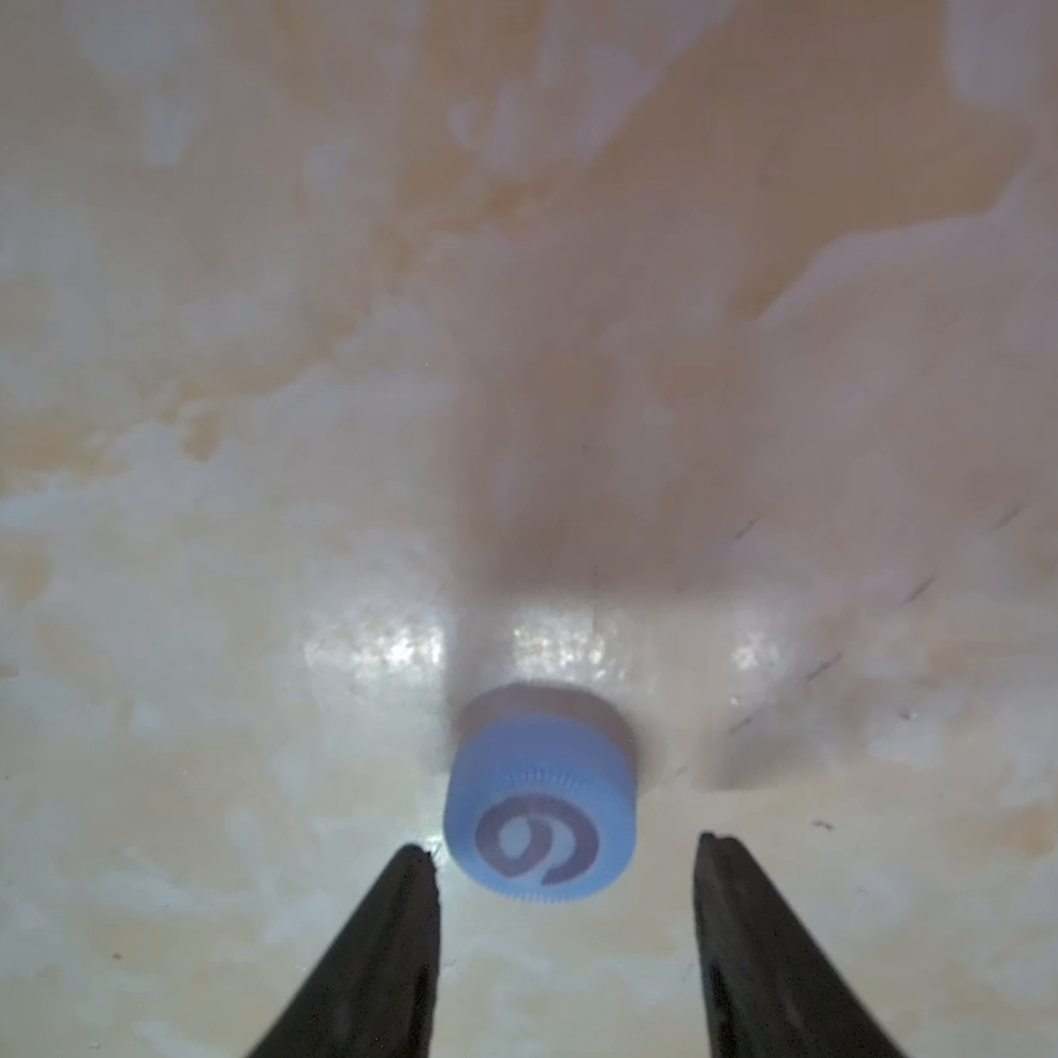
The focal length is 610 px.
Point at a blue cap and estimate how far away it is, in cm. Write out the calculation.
Location: (542, 784)
Edge pixels: (446, 808), (634, 808)
Apparent span = 634 - 446 = 188 px
True span ≈ 2.9 cm
Depth = focal length * true span / apparent span = 610 * 2.9 / 188 = 9.4 cm
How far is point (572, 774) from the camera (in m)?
0.091
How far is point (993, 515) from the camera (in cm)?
8.0
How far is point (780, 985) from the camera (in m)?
0.066
